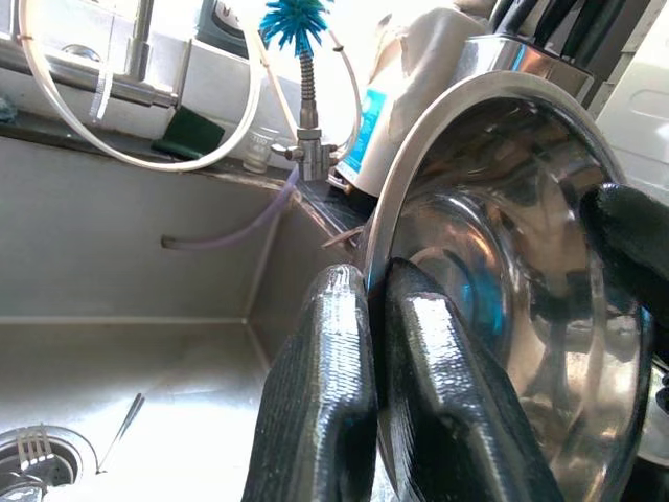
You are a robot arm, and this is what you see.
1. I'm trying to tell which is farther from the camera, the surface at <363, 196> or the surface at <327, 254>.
surface at <363, 196>
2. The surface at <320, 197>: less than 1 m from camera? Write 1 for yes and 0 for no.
1
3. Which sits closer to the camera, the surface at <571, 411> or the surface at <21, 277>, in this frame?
surface at <571, 411>
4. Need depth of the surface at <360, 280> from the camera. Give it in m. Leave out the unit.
0.081
